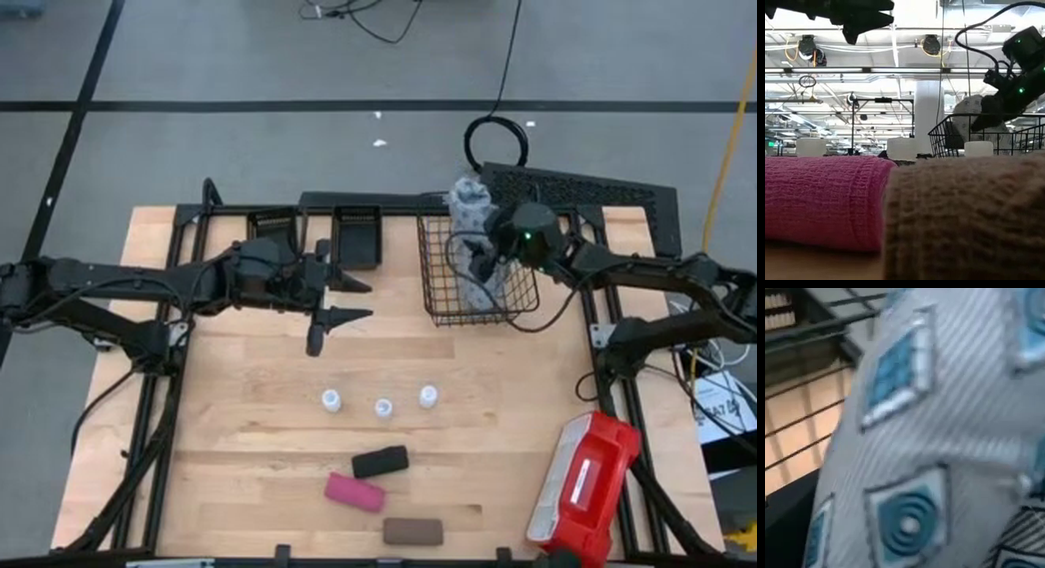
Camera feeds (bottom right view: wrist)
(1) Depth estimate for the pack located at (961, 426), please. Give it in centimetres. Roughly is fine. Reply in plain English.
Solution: The depth of the pack located at (961, 426) is 5 centimetres.
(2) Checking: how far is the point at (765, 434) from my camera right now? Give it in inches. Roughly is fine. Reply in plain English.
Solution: Seen from the camera, the point at (765, 434) lies at a depth of 10 inches.
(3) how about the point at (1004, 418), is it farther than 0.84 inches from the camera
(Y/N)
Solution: Y
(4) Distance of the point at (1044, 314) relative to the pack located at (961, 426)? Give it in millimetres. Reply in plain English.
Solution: distance from the pack located at (961, 426) to the point at (1044, 314) is roughly 24 millimetres
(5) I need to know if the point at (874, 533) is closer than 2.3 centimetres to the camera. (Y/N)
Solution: N
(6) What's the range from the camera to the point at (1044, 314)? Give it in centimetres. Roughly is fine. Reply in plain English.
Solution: The point at (1044, 314) has a depth from the camera of 5 centimetres.
